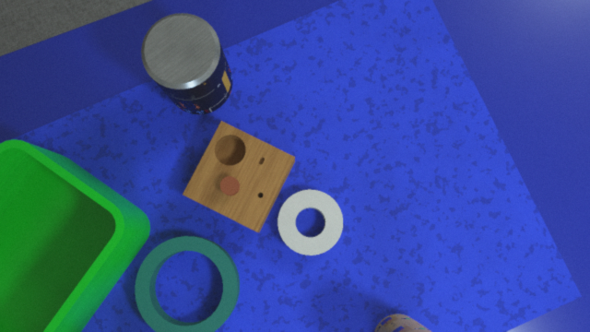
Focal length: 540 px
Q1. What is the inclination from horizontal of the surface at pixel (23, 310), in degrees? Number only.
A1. 0

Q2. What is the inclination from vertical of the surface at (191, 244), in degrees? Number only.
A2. 90

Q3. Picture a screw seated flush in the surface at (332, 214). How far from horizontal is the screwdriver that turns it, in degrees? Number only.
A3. 90

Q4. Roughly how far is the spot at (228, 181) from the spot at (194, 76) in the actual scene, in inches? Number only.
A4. 4

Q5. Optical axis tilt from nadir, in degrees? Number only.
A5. 8

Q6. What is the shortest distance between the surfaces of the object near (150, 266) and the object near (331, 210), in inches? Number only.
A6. 2

